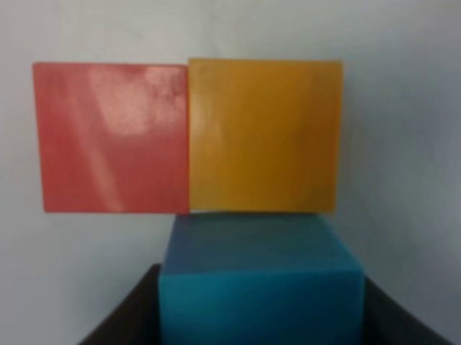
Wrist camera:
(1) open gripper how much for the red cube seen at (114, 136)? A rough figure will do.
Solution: 4cm
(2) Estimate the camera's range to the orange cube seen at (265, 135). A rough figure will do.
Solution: 12cm
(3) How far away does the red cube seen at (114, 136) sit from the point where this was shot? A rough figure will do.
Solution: 12cm
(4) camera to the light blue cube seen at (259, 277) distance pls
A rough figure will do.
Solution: 10cm
